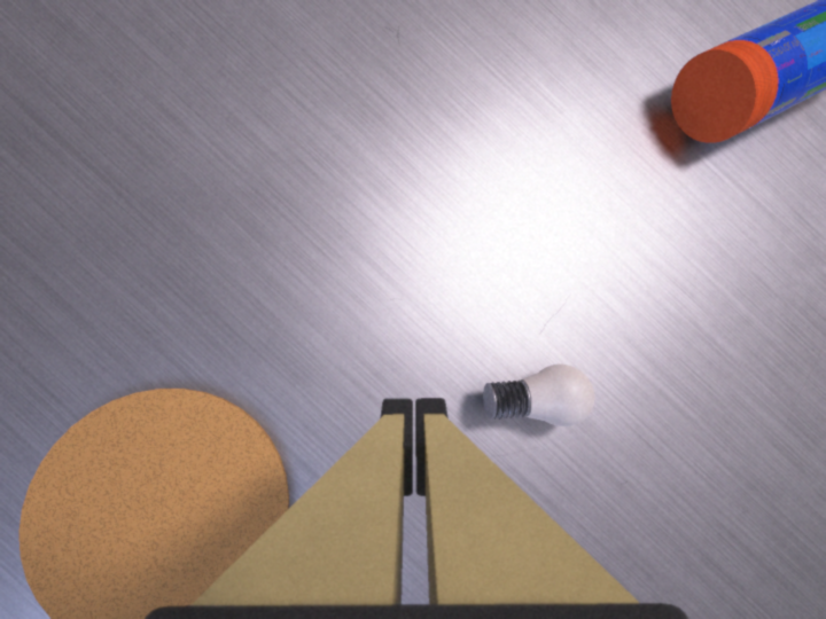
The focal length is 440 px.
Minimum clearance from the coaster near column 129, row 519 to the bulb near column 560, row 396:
94 mm
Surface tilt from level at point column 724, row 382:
0°
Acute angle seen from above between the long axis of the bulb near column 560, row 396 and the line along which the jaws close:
4°
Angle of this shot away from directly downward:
12°
